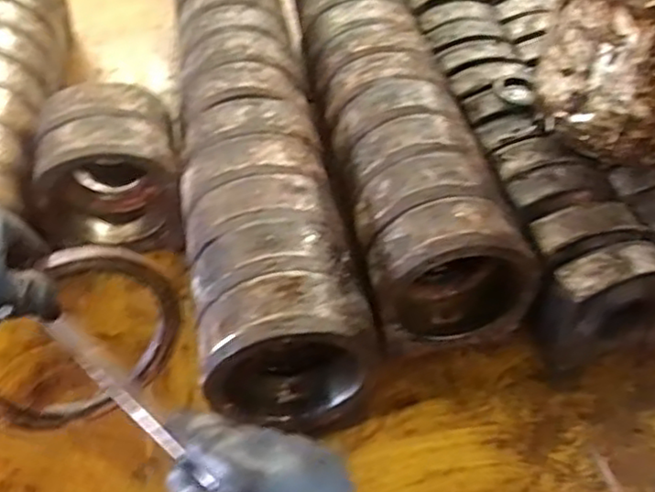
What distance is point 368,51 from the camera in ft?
3.81

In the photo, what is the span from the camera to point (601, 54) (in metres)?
0.91

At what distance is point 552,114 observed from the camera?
3.400 feet

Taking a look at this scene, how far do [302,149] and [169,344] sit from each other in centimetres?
52.0

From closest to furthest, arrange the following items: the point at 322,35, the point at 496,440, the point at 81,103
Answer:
the point at 496,440, the point at 81,103, the point at 322,35

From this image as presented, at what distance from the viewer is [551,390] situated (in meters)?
0.99

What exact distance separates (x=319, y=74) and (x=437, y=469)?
697 millimetres

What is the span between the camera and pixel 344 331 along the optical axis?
2.632 ft

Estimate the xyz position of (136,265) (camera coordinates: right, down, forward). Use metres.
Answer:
(-0.142, 0.014, 0.501)

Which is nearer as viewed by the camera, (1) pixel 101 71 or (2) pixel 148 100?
(2) pixel 148 100

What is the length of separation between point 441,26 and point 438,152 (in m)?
0.44

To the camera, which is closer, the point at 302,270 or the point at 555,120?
the point at 302,270

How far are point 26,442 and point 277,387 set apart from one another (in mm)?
361

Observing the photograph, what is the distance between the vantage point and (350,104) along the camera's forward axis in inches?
43.36

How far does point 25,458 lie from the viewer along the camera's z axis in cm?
93.5

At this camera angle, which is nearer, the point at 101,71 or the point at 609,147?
the point at 609,147

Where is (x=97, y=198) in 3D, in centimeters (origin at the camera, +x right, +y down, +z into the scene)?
(-39.5, -8.2, 116.0)

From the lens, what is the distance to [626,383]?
99.5 centimetres

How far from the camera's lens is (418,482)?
90.4 centimetres

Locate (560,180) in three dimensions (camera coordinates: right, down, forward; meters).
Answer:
(0.350, -0.099, 1.008)

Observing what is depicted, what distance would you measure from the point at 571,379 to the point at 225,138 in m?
0.64

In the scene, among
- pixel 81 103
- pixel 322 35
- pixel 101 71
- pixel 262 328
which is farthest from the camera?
pixel 101 71

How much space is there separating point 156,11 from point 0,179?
84.5cm
